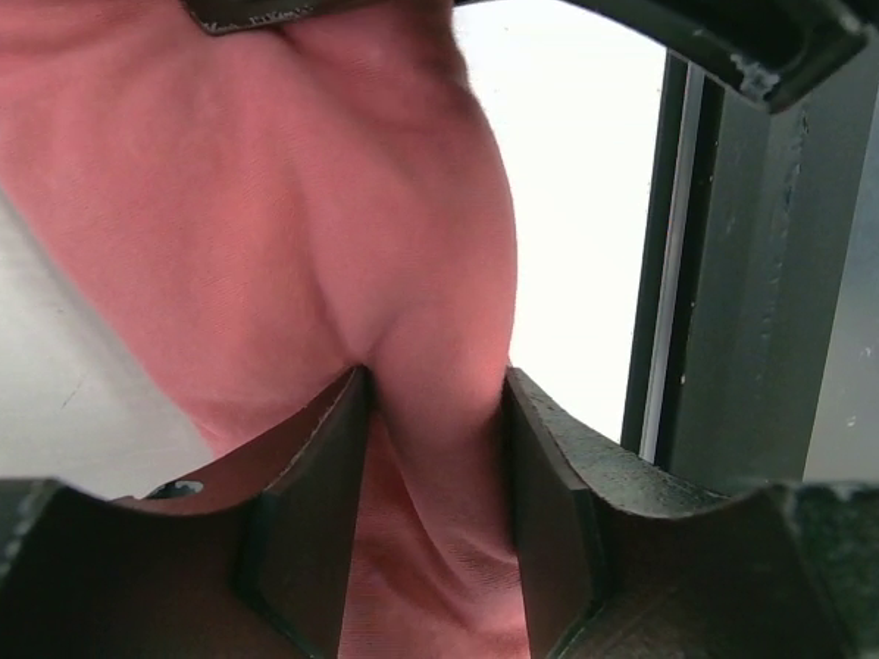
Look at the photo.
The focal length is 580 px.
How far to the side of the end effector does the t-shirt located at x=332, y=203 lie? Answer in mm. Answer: left 22
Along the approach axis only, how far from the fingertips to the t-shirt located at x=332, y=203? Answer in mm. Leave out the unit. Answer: 17
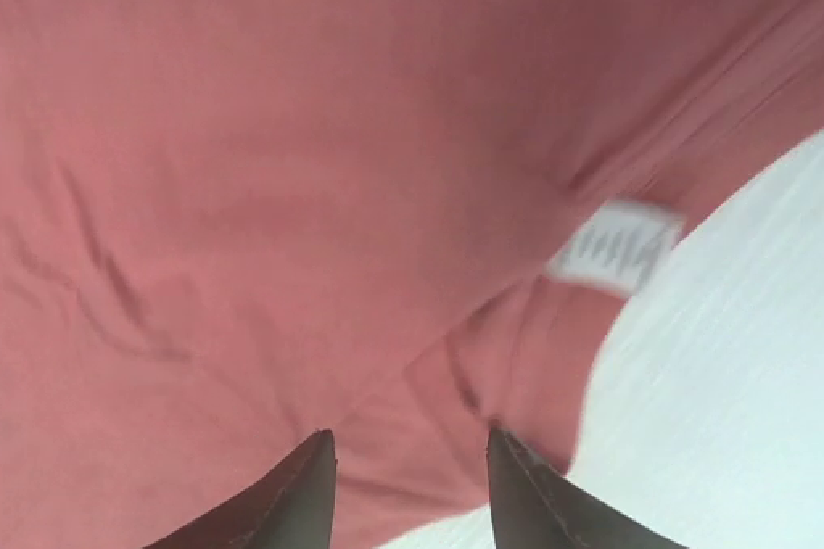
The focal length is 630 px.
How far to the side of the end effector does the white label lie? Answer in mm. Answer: right 60
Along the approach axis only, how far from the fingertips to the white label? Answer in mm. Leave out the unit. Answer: 64
